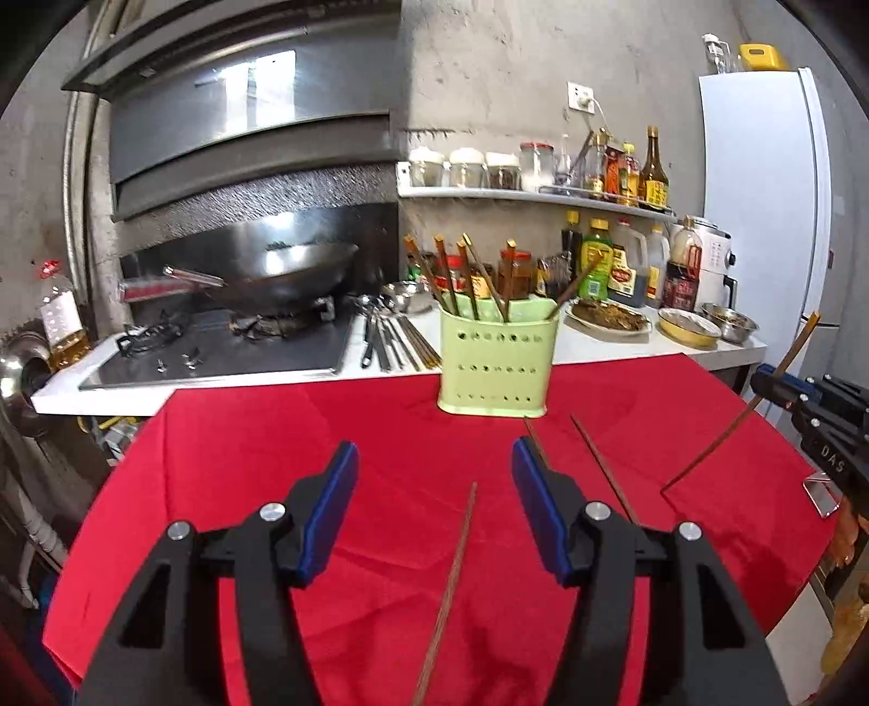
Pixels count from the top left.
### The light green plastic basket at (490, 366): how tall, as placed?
12.2cm.

